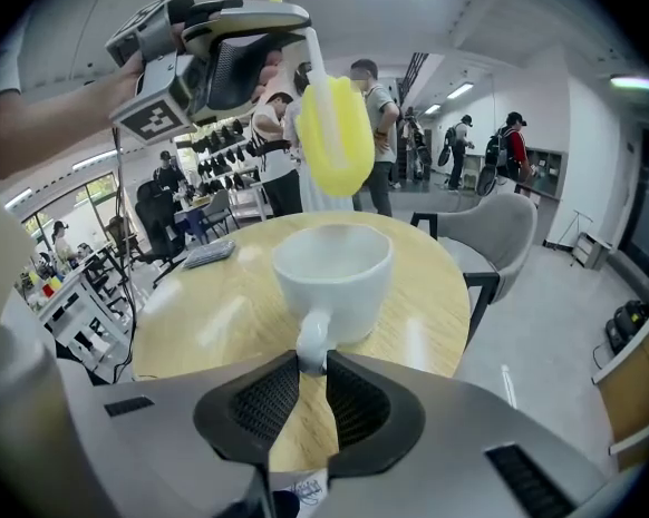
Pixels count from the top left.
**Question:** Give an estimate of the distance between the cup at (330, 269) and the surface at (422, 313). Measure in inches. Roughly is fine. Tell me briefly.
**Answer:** roughly 5 inches

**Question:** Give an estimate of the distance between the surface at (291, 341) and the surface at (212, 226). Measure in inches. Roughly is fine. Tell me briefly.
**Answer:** roughly 104 inches

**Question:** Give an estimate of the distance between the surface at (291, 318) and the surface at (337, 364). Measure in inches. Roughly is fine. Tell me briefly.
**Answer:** roughly 5 inches

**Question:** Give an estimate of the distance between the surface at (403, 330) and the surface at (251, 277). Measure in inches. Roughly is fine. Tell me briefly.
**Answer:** roughly 9 inches

